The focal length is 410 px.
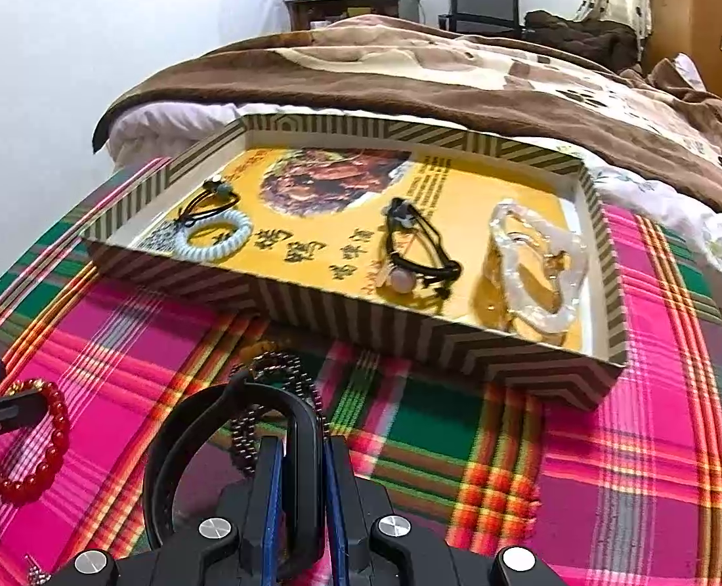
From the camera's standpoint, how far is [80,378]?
18.0 centimetres

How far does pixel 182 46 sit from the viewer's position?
4.823ft

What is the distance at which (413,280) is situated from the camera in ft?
0.695

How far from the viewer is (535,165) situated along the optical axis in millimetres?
318

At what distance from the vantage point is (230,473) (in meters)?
0.147

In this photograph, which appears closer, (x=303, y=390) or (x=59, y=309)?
(x=303, y=390)

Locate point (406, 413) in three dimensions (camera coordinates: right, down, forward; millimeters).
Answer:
(21, 51, 169)

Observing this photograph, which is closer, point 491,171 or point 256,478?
point 256,478

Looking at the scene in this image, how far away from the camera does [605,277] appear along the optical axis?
20.3 cm

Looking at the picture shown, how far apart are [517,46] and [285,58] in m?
1.233

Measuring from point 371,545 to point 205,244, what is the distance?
0.233 m

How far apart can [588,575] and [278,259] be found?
0.764 ft

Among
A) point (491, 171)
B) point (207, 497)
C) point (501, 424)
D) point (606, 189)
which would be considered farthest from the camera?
point (606, 189)

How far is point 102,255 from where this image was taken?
0.228m

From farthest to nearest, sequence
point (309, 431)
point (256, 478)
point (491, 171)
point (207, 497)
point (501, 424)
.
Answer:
point (491, 171), point (501, 424), point (207, 497), point (309, 431), point (256, 478)

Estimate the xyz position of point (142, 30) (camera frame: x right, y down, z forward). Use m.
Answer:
(-0.826, -1.138, 1.235)

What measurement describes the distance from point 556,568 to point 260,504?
0.120m

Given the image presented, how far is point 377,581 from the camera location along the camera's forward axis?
6.3cm

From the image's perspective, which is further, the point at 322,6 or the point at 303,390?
the point at 322,6

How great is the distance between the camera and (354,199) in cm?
29.4

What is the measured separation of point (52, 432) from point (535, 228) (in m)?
0.278

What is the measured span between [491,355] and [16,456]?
0.243 meters

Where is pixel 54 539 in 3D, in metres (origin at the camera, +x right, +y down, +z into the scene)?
(-0.132, 0.105, 0.113)
